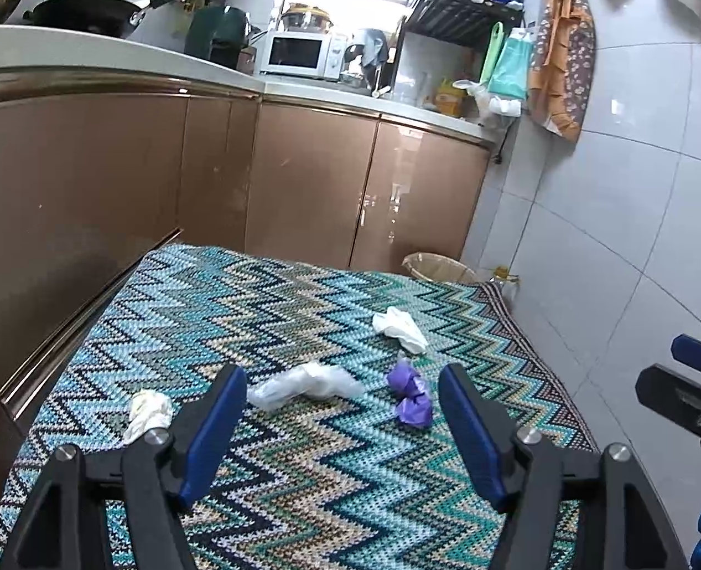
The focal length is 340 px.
Work out how much farther the point at (579, 297) lies from the camera than the purple wrapper at (411, 394) does. Reply in plain English. Depth-wise, the point at (579, 297) exceeds the purple wrapper at (411, 394) by 19.5 inches.
Work out how much farther the point at (624, 215) lies from the camera than the zigzag rug at (325, 502) does. Reply in plain English. Depth-wise, the point at (624, 215) exceeds the zigzag rug at (325, 502) by 16.7 inches.
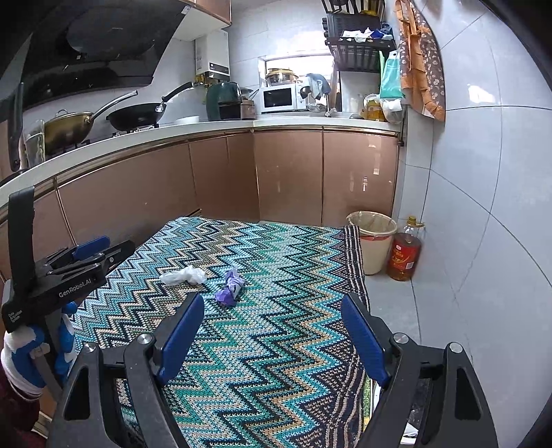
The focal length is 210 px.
Work out how much farther the point at (257, 96) lies from the camera than the oil bottle at (404, 253) does. Reply in plain English. Depth-wise, the point at (257, 96) exceeds the oil bottle at (404, 253) by 25.5 inches.
Work out how much farther the point at (346, 183) lies from the camera than the point at (413, 99) does. Reply in plain English. Depth-wise, the point at (346, 183) exceeds the point at (413, 99) by 22.2 inches.
